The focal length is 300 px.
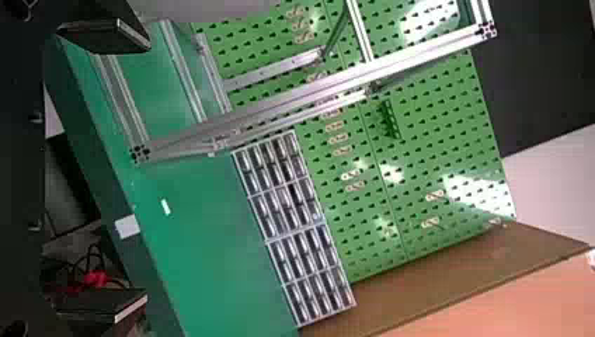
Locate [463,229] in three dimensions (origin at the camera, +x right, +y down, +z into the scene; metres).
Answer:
(0.686, 0.243, 1.254)

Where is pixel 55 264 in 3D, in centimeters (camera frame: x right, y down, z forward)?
(-62.7, 24.0, 77.1)

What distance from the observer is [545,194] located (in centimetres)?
135.8

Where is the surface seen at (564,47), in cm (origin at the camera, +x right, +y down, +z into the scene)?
(116.0, -54.3, 130.8)

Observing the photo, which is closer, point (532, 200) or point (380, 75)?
point (380, 75)

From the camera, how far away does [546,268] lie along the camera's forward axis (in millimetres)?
952

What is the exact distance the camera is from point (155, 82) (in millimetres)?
528

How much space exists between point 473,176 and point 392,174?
0.345 meters

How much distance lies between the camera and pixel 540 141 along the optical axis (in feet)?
4.382

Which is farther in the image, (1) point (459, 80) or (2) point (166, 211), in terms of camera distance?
(1) point (459, 80)

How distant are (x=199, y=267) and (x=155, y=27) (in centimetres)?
55.6

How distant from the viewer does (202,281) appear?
40.3cm

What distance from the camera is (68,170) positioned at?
3.748 feet

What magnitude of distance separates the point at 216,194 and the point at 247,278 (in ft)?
0.626

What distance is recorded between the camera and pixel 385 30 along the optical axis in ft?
3.804

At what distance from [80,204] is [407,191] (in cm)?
127.9

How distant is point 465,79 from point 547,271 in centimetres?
74.1

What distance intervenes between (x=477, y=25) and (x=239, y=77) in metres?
0.893

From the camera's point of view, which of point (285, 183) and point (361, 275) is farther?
point (361, 275)

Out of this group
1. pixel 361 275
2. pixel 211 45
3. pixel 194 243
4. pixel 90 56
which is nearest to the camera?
pixel 90 56

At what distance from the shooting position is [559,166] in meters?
1.355

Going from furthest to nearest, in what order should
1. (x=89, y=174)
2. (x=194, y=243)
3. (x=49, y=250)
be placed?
1. (x=49, y=250)
2. (x=194, y=243)
3. (x=89, y=174)

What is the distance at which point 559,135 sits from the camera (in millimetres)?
1342
